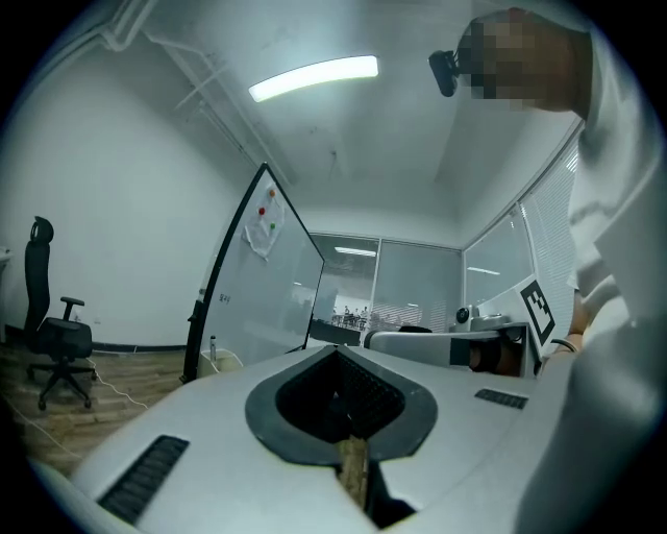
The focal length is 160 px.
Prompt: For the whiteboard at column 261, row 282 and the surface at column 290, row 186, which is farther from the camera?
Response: the surface at column 290, row 186

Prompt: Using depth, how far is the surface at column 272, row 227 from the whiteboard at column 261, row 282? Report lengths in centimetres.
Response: about 25.8 centimetres

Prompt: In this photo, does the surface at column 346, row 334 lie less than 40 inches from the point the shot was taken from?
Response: nope

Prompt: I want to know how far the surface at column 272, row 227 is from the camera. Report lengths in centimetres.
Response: about 69.7 centimetres

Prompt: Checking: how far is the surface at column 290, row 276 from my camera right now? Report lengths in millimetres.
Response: about 967 millimetres

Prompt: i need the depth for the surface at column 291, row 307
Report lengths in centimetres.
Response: about 104.8 centimetres

